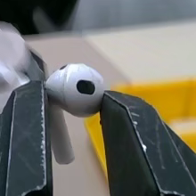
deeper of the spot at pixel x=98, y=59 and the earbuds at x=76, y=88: spot at pixel x=98, y=59
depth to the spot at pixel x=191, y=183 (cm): 6.6
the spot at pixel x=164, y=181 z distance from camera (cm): 6.5
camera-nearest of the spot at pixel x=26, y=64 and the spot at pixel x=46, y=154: spot at pixel x=46, y=154
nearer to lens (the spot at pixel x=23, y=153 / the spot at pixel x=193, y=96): spot at pixel x=23, y=153
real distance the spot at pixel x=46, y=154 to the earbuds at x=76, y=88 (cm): 3.5
